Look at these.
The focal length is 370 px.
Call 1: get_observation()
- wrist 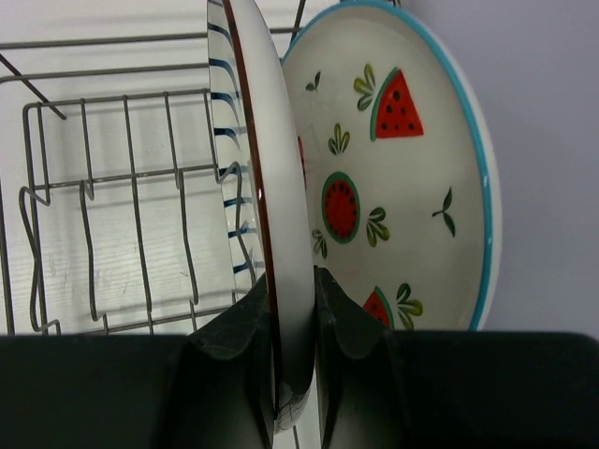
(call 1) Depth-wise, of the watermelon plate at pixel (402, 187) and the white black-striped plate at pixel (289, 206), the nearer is the white black-striped plate.
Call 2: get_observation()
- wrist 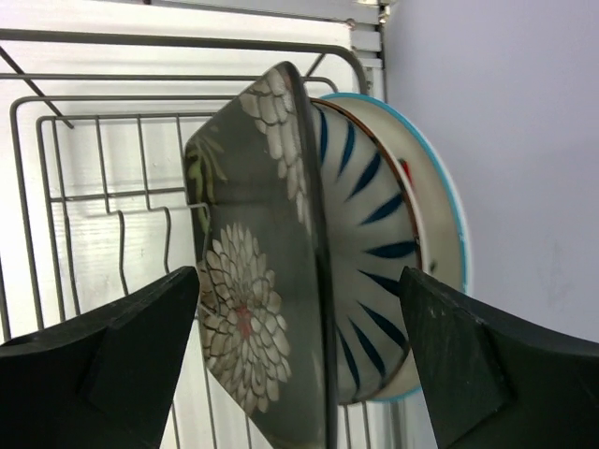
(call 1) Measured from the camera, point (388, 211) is 17.2 cm away.
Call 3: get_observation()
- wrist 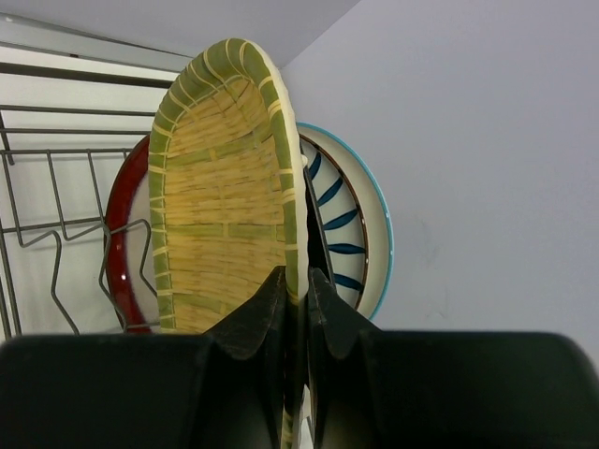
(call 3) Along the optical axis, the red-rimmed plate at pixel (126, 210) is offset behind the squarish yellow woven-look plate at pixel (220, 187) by 9.7 cm.
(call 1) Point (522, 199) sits 26.0 cm from the camera.
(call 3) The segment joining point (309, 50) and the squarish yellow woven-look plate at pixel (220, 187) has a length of 35.0 cm.
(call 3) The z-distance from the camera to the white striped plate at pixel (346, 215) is 27.5 cm.
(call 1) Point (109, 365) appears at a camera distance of 3.2 cm.
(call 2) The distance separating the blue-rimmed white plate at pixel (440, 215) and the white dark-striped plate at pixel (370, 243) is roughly 4.4 cm.
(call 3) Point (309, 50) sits 48.3 cm from the camera.
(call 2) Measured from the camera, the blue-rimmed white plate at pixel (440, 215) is 17.6 cm away.
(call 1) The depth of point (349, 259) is 20.7 cm.
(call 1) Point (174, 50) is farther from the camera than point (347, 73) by 12.9 cm.
